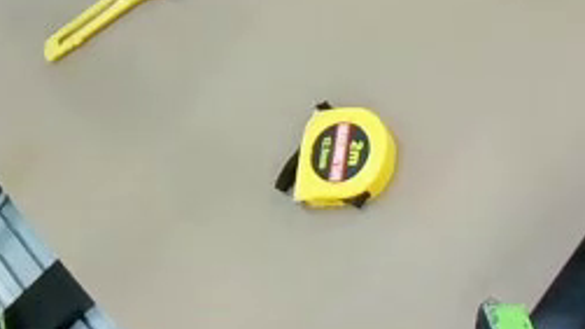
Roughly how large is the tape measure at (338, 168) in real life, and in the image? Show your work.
Actual span ≈ 6.6 cm
Opposite edges: (319, 207), (370, 110)
Span in the image = √((370 − 319)² + (207 − 110)²) = 110 px
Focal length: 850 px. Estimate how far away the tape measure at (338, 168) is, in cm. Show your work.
Depth = focal length × actual span ÷ span in the image = 850 × 6.6 ÷ 110 = 51.0 cm
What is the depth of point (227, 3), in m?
0.634
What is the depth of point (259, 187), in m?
0.547
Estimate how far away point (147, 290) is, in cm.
55.5
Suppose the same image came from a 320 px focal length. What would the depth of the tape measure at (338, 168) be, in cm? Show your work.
Depth = focal length × actual span ÷ span in the image = 320 × 6.6 ÷ 110 = 19.2 cm
